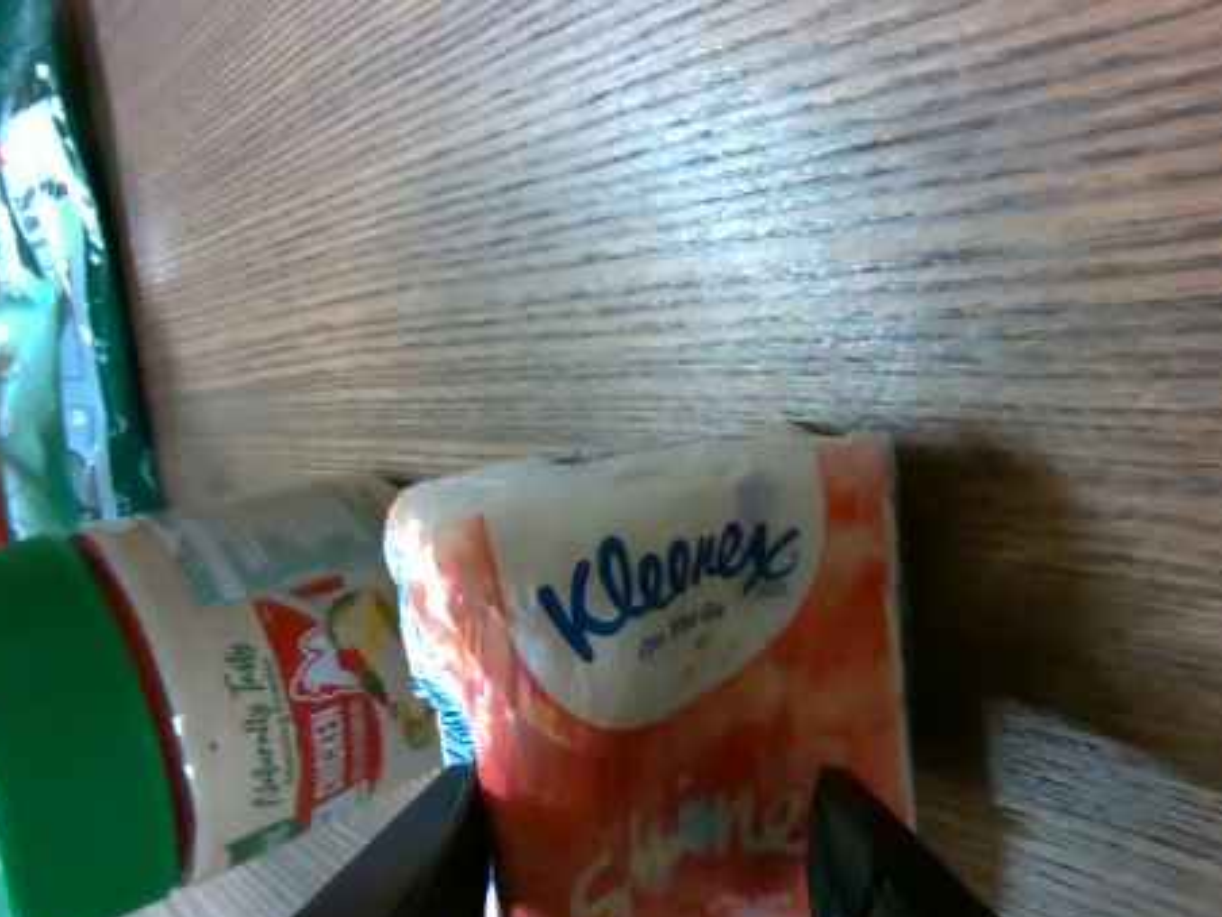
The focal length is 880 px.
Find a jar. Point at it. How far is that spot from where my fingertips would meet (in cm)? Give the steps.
Where the fingertips would meet: at (646, 807), depth ≈ 9.5 cm
Jar: at (174, 715), depth ≈ 13.2 cm
Ahead = object depth − fingertip depth = 13.2 − 9.5 = 3.7 cm
Right of the fingertips ≈ -7.2 cm
Down from the fingertips ≈ 0.0 cm
Distance = √(ahead² + right² + down²) = √(3.7² + (-7.2)² + 0.0²) = 8.1 cm
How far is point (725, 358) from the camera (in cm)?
12.3
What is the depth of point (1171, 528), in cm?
8.8
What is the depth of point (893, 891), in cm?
6.6
